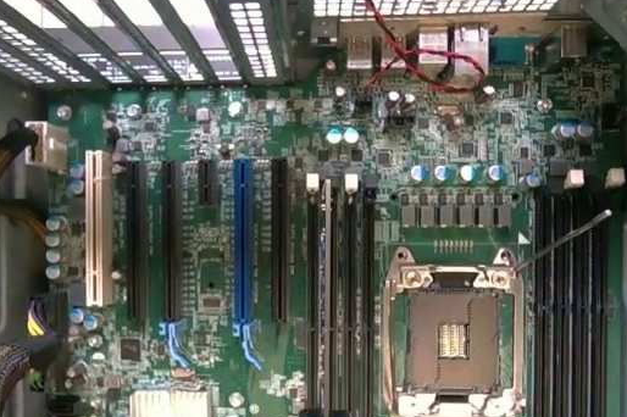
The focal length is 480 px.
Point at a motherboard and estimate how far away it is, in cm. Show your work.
Location: (270, 253)
Edges: (46, 275), (620, 280)
Size in the image = √((620 - 46)² + (280 - 275)²) = 574 px
Physical size ≈ 31.9 cm
Depth = focal length · physical size / size in the image = 480 · 31.9 / 574 = 26.7 cm
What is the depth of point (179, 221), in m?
0.272
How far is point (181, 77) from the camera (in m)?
0.263
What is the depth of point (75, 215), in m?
0.277
